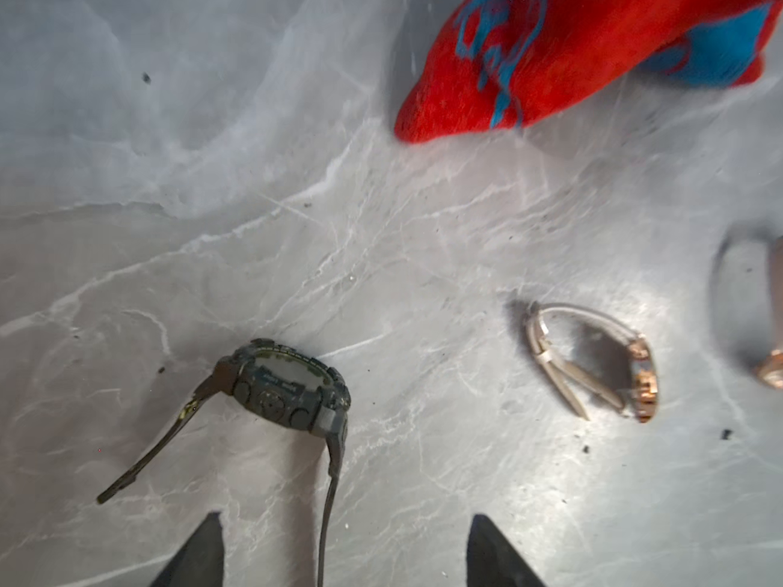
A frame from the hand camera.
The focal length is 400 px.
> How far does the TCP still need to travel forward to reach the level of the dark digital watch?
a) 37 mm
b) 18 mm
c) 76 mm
c
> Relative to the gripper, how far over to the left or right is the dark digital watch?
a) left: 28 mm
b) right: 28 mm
a
